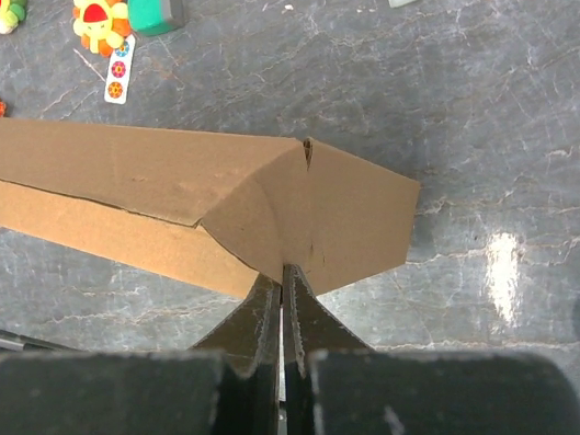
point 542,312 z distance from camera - 310 millimetres
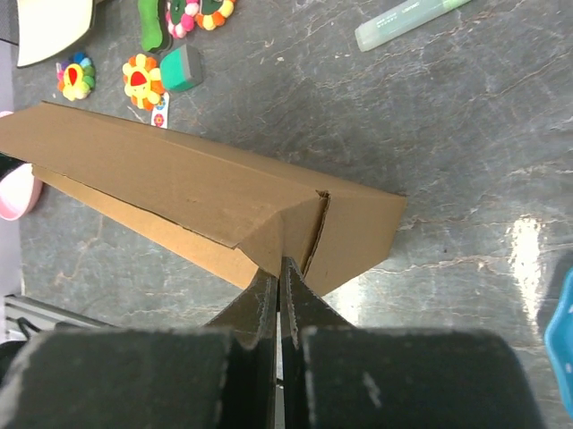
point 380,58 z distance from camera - 317 millimetres
